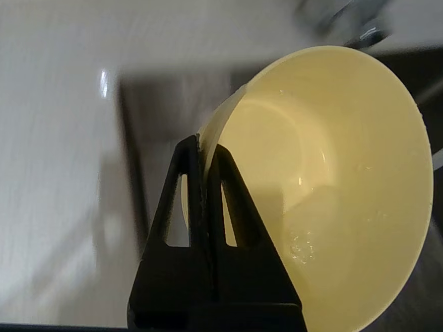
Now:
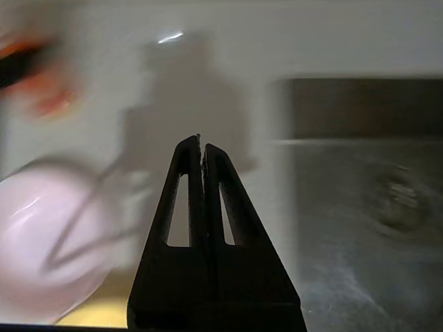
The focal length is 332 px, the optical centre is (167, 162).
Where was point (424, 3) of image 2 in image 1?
[235, 17]
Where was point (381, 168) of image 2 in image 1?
hidden
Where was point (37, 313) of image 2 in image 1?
out of view
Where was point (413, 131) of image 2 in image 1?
hidden
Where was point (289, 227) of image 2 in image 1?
[126, 226]
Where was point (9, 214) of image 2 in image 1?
out of view
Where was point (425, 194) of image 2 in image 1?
hidden
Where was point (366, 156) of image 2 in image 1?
hidden
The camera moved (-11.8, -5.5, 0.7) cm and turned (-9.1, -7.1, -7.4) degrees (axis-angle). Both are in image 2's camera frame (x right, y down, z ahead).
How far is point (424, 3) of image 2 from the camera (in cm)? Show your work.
Match in image 1: (235, 17)
Lens distortion: small
Corrected for the turn = (235, 17) rotated by (9.1, 7.1, 7.4) degrees = (312, -44)
Parallax in x = 312 − 424 = -112 px
Pixels from centre = 312 − 167 = 145 px
Depth = (focal length × move right − pixels from centre × move ahead) / parallax = (332 × (-11.8) − 145 × 0.7) / (-112) = (-3917.6 − 101.5) / (-112) = -4019.1 / (-112) = 35.9 cm
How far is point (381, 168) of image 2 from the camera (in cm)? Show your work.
Match in image 1: hidden, so can't triangulate
Depth by eye ≈ 32.1 cm
